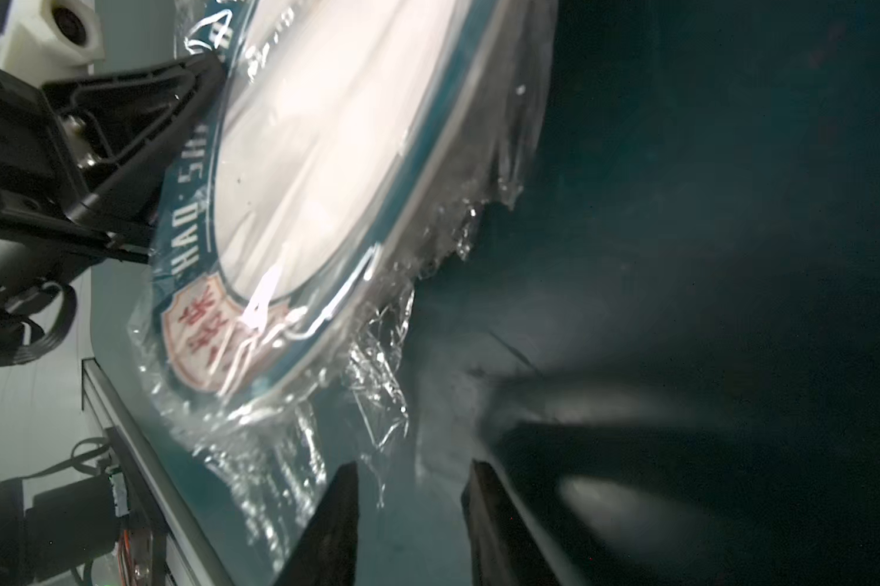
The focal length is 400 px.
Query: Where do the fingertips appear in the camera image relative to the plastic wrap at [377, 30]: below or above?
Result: below
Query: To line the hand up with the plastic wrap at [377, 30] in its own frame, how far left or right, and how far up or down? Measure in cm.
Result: left: 1.0 cm, up: 9.4 cm
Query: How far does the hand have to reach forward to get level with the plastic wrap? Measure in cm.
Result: 5.6 cm
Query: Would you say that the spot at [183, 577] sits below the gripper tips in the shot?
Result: yes
